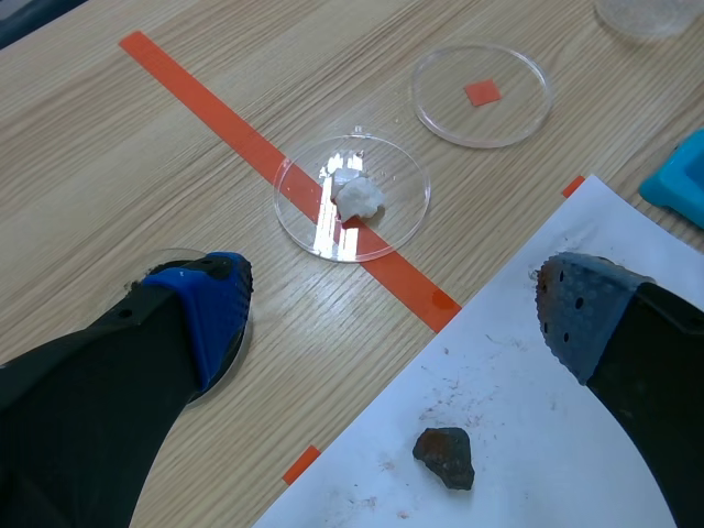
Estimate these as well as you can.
### please estimate depth for point column 650, row 332
Tell me briefly.
The camera is 8.0 cm from point column 650, row 332.

### What distance separates point column 29, row 213 from point column 150, row 433? Tell me briefly.
Approximately 25.5 cm.

### Work out how far point column 329, row 289 is from the camera's viewpoint. Tell me briefly.
23.6 cm from the camera.

### Out of point column 150, row 433 and point column 11, row 430, which one is the farther away? Tell me briefly.
Looks like point column 150, row 433.

### Along the camera's viewing axis, how much farther is point column 29, row 213 than point column 411, row 349? Tell me briefly.
About 4.5 cm further away.

### More than 50 cm between the camera and point column 572, row 59?
no

